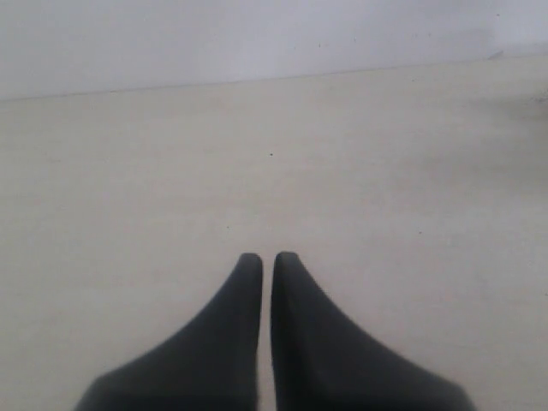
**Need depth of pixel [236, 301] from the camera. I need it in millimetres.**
86

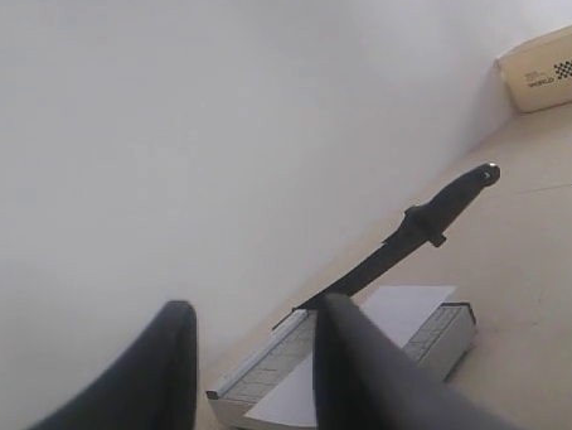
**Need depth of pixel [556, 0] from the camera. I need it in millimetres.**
1405

